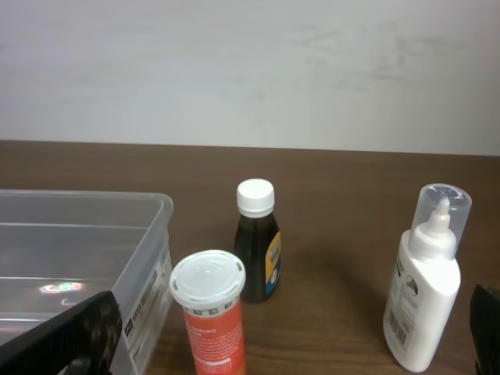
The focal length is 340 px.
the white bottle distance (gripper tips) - 14.8 cm
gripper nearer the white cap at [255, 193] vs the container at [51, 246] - the white cap
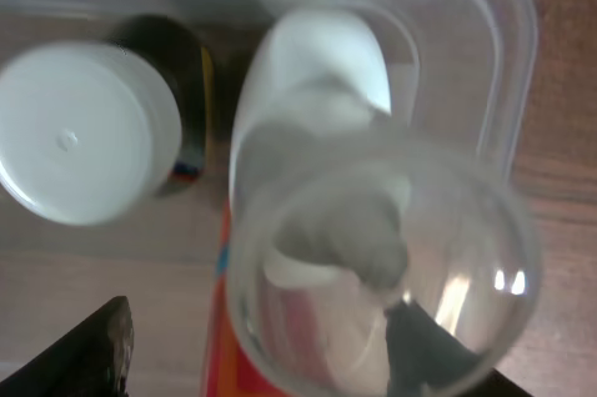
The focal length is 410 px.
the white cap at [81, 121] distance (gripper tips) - 5.9 cm
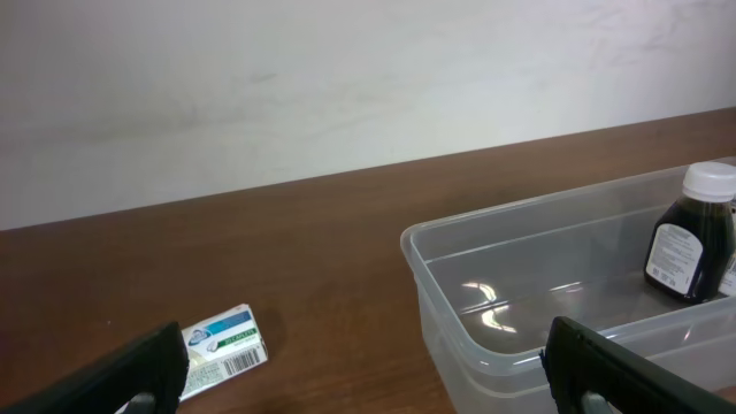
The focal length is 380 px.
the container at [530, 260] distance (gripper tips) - 26.1 cm
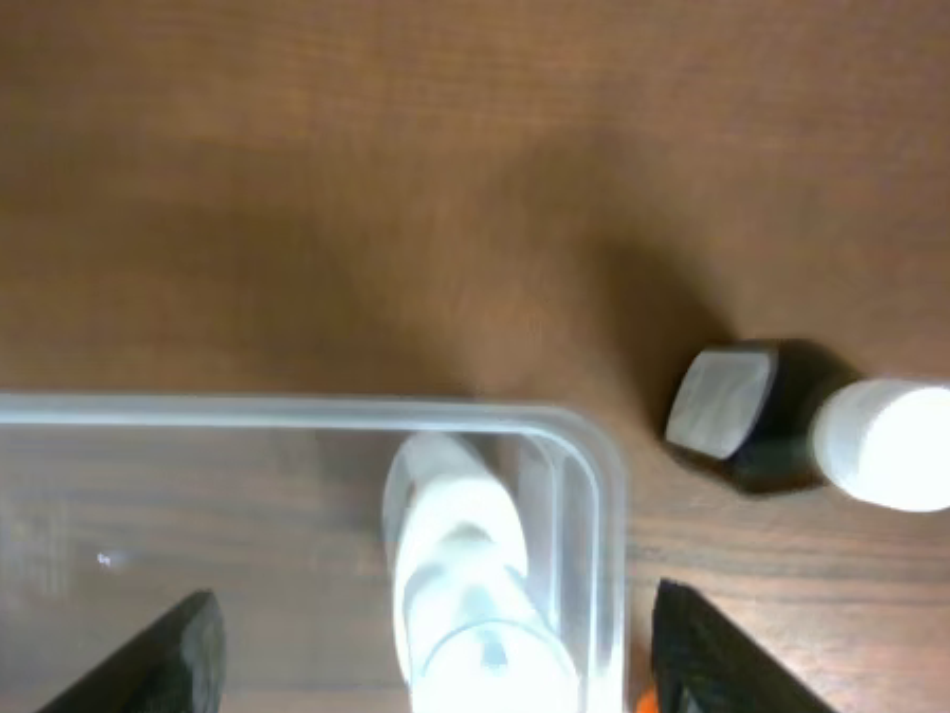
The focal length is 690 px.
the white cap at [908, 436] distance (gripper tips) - 13.1 cm
